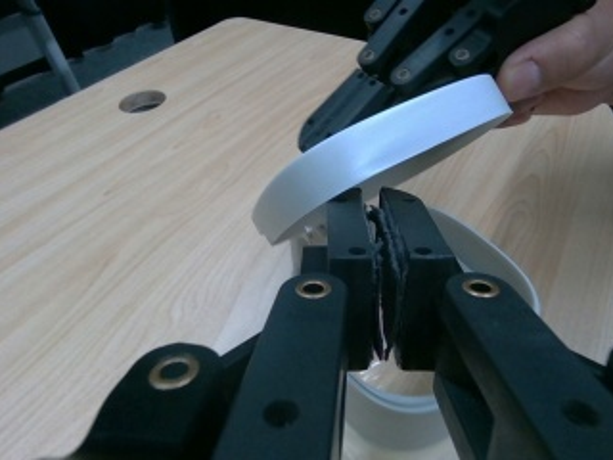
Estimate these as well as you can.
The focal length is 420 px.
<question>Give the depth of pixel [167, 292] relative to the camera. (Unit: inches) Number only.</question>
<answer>11.0</answer>
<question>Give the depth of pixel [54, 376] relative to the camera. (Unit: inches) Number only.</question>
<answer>9.7</answer>
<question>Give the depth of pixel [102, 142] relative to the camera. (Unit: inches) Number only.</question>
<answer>16.4</answer>
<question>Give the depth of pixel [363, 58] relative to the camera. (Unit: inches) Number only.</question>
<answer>6.6</answer>
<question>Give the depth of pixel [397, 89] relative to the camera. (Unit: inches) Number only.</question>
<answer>6.1</answer>
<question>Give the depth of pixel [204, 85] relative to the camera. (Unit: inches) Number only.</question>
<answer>19.1</answer>
